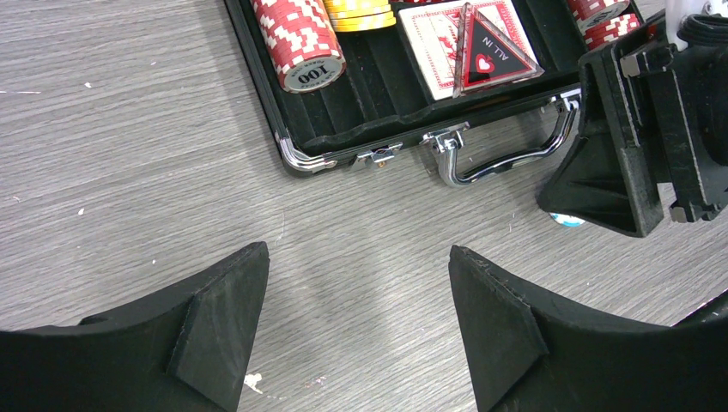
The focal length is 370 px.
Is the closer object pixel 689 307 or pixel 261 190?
pixel 261 190

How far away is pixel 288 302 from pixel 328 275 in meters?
0.027

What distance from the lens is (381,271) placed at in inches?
9.08

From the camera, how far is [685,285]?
0.291 metres

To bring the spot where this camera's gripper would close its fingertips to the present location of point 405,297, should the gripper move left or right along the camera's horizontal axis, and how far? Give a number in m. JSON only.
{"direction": "right", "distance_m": 0.029}

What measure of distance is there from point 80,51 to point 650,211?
32.7 cm

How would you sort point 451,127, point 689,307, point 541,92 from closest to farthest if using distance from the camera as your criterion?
point 451,127 → point 541,92 → point 689,307

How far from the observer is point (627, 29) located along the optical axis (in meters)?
0.263

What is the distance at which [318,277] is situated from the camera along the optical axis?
0.220 m

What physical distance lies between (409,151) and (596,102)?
0.360 ft

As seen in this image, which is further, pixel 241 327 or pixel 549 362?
pixel 241 327

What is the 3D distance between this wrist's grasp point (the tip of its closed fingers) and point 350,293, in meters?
0.081

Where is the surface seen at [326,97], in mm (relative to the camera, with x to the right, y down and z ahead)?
(-23, -69, 232)

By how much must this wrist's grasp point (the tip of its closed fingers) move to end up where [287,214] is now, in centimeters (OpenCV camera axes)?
(-4.3, -1.4, 7.3)

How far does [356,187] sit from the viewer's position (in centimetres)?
23.7

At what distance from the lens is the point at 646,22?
174 millimetres

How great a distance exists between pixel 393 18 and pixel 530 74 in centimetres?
10.0

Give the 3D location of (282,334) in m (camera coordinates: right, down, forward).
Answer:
(-0.046, 0.072, 0.209)

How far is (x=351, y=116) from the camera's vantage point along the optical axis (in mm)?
231

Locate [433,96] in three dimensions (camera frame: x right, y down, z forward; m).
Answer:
(0.044, -0.070, 0.235)

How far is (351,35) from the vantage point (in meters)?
0.242

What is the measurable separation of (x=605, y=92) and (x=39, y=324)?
298 mm

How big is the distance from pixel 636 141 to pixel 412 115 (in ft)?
0.367

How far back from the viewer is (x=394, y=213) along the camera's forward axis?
0.789 ft

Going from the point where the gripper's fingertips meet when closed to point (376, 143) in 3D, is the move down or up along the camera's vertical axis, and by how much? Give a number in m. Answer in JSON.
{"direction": "up", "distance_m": 0.053}

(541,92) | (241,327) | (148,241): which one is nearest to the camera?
(241,327)

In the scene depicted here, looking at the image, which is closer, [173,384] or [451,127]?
[173,384]
